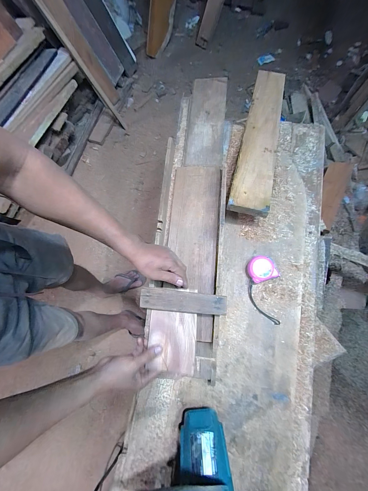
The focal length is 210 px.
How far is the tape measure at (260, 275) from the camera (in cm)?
54.0
